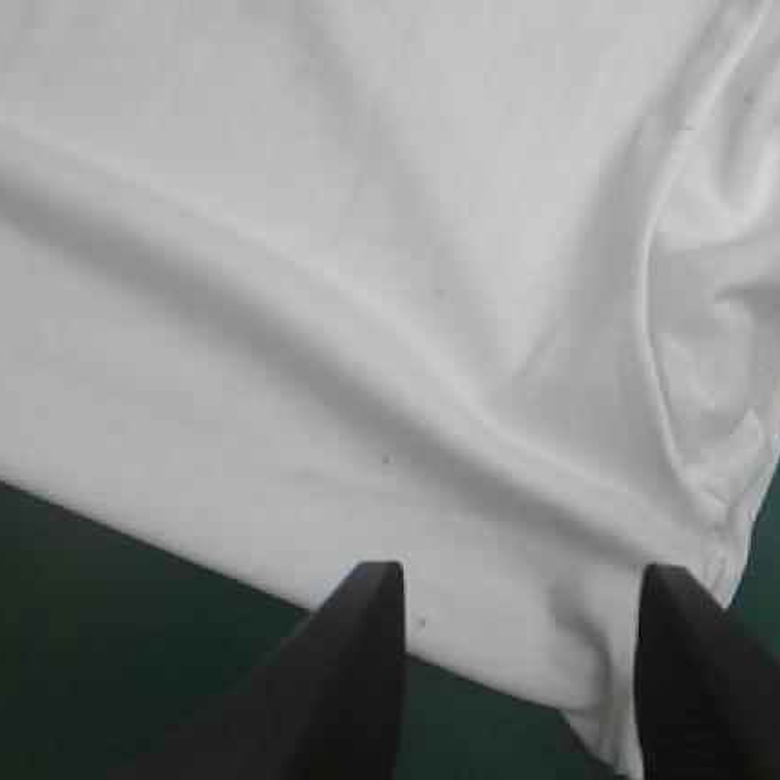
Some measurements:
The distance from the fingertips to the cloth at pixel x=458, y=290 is 7.4 inches.
